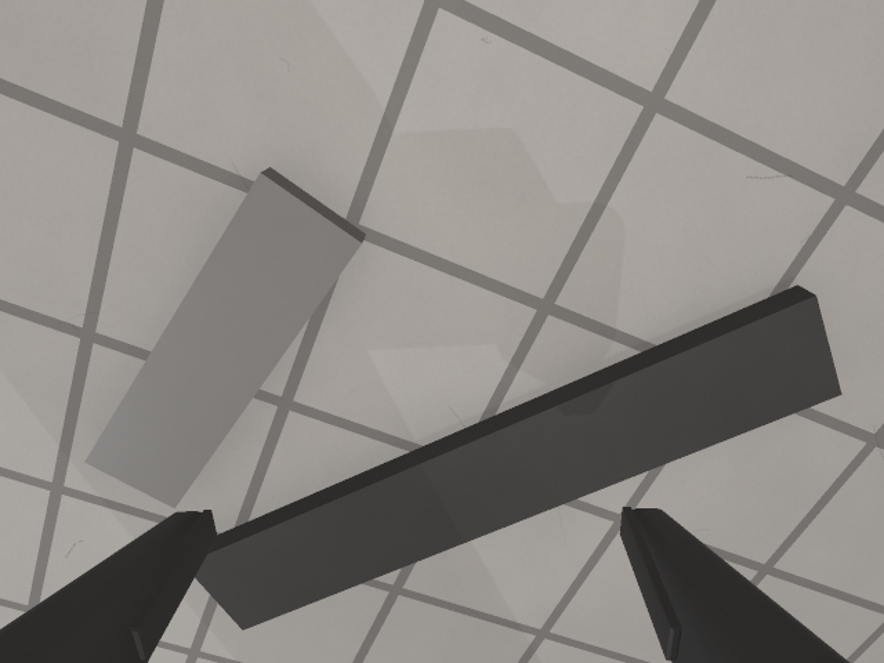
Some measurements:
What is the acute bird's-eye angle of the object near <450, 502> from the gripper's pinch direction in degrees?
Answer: approximately 25 deg
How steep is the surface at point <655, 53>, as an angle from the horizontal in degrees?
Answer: approximately 0 deg
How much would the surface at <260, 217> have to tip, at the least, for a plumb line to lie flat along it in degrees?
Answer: approximately 90 deg
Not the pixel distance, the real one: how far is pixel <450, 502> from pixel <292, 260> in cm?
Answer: approximately 7 cm
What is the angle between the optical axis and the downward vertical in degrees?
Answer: approximately 24 deg
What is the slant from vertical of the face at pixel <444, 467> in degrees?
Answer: approximately 90 deg
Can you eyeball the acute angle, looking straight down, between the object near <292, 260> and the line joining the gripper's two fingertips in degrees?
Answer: approximately 51 deg
